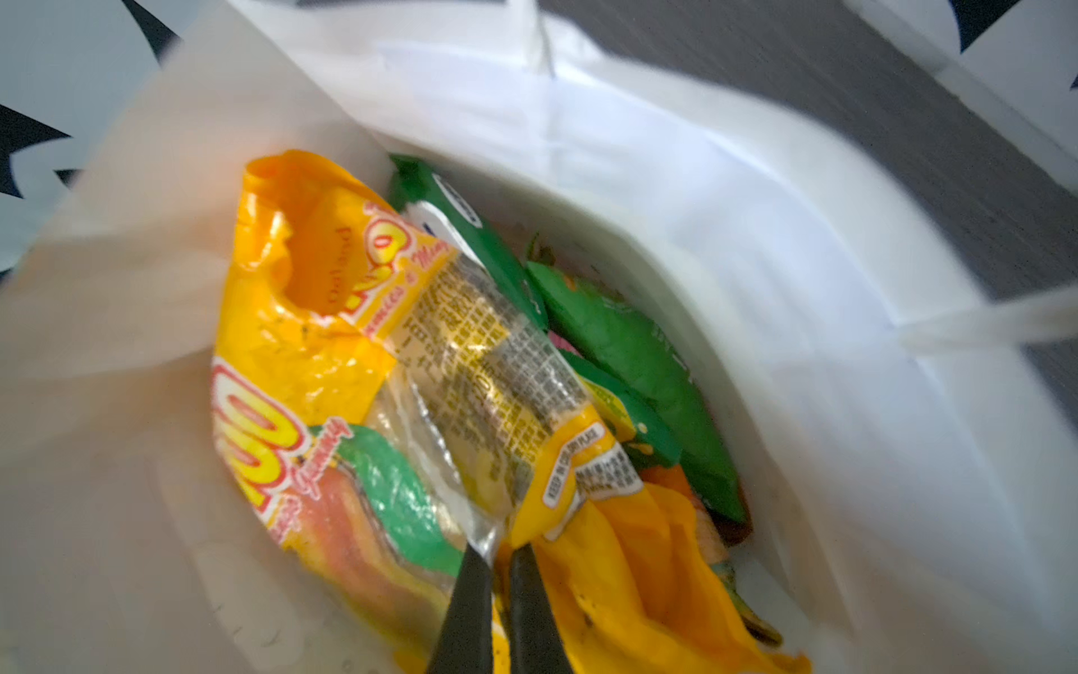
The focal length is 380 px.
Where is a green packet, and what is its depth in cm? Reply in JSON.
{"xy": [424, 197], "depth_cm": 11.6}
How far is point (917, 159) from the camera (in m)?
0.27
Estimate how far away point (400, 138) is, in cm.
10.7
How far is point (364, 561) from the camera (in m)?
0.10
